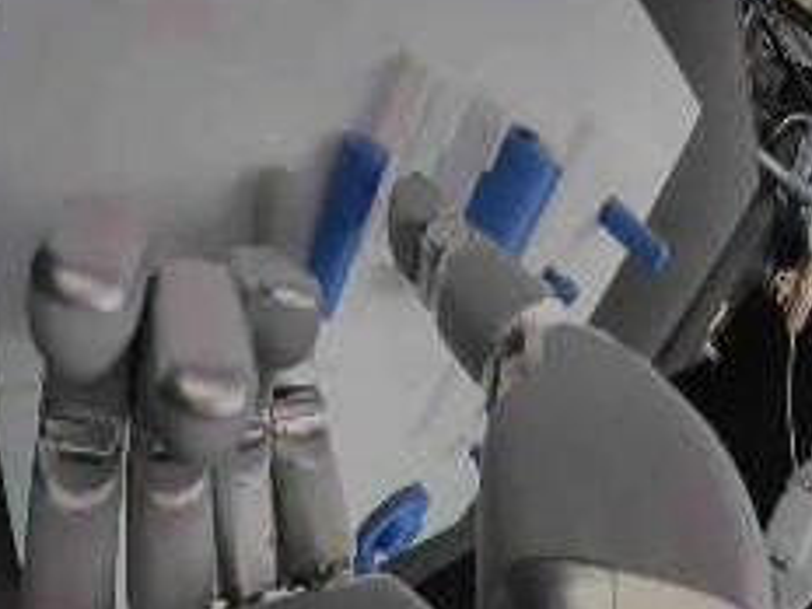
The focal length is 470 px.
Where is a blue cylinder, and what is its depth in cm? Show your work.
Location: (512, 190)
Opposite edges: (483, 172), (545, 203)
Size in pixels = sqrt((545 - 483)^2 + (203 - 172)^2) = 69 px
Real size: about 2.4 cm
Distance from the camera = focal length * real size / size in pixels = 470 * 2.4 / 69 = 16.3 cm
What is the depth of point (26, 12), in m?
0.078
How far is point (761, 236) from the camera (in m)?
1.201
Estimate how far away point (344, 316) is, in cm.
18.5
